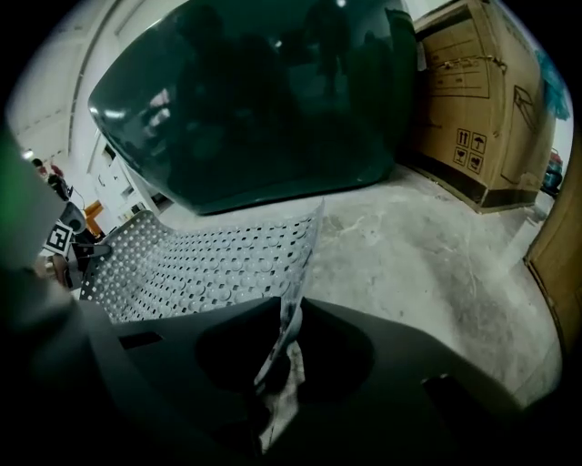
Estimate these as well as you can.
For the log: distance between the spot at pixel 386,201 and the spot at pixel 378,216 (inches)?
Approximately 3 inches.

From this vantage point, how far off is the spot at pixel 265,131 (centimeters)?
Approximately 24 centimeters.

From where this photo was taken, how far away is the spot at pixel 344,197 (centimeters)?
Approximately 33 centimeters.

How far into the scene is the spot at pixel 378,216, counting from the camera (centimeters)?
Approximately 25 centimeters.

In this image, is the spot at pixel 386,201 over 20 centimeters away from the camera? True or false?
True.

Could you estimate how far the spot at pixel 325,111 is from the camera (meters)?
Approximately 0.21 meters.

